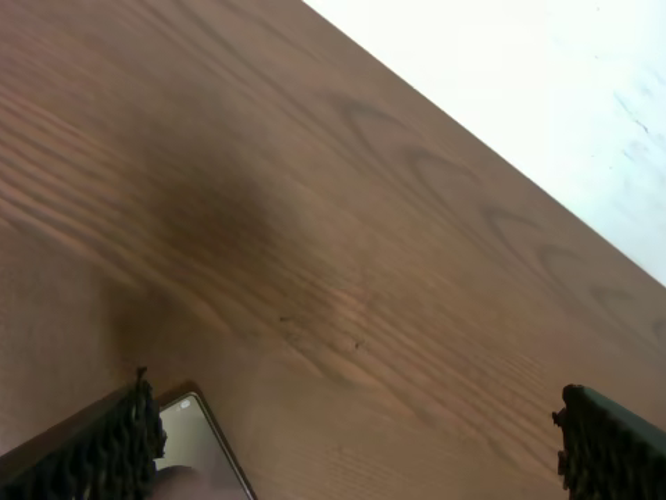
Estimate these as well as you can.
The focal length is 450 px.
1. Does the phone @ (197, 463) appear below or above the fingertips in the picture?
below
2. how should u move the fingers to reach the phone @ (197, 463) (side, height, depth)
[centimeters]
10.0 centimetres left, 15.0 centimetres down, 10.6 centimetres forward
